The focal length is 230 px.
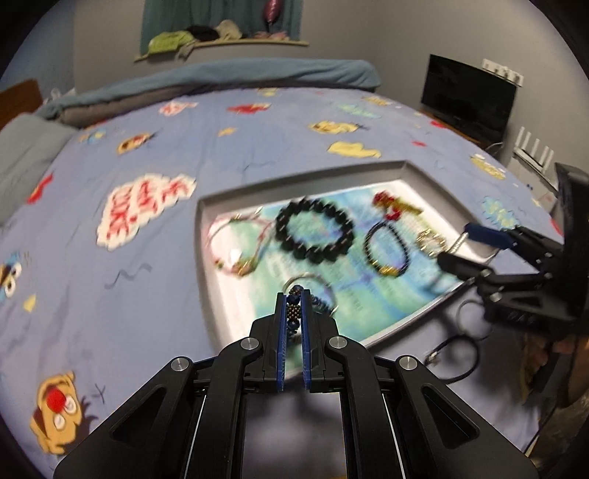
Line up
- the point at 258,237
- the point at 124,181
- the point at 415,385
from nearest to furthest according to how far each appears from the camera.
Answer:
1. the point at 415,385
2. the point at 258,237
3. the point at 124,181

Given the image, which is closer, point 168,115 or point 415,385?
point 415,385

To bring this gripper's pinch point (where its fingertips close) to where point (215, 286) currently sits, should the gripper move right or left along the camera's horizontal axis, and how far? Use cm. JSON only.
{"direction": "left", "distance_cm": 6.6}

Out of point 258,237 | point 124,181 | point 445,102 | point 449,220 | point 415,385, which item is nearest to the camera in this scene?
point 415,385

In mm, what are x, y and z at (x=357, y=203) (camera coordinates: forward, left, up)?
(270, -77, 49)

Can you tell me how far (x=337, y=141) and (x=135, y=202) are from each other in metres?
0.373

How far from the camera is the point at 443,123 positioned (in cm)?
110.9

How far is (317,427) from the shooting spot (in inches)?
4.41

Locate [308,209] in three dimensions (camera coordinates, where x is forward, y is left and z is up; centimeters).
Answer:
(25.5, -1.6, 3.8)

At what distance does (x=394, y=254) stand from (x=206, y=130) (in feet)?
1.539

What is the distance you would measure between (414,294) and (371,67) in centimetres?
128.1

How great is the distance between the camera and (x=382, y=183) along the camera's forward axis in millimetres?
302

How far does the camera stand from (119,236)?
212 mm

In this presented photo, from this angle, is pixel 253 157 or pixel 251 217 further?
pixel 253 157

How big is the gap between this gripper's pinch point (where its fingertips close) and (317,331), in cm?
4.3

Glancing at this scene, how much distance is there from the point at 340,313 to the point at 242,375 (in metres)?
0.122

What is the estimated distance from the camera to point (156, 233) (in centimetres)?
22.1

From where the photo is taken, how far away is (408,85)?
1.401m

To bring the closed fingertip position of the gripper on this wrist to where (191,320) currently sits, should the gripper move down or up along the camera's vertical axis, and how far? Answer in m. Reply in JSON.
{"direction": "down", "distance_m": 0.028}

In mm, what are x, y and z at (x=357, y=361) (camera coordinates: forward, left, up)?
(68, -22, -40)

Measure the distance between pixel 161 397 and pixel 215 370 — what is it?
2.2 cm

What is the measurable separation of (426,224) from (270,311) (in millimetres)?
216

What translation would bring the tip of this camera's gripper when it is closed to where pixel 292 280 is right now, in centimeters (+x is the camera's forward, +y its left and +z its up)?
(6.3, 0.1, 0.3)

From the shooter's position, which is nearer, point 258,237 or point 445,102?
point 258,237

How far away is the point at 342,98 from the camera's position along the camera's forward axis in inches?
29.51

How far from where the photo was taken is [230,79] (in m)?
0.790

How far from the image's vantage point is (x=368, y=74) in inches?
36.35
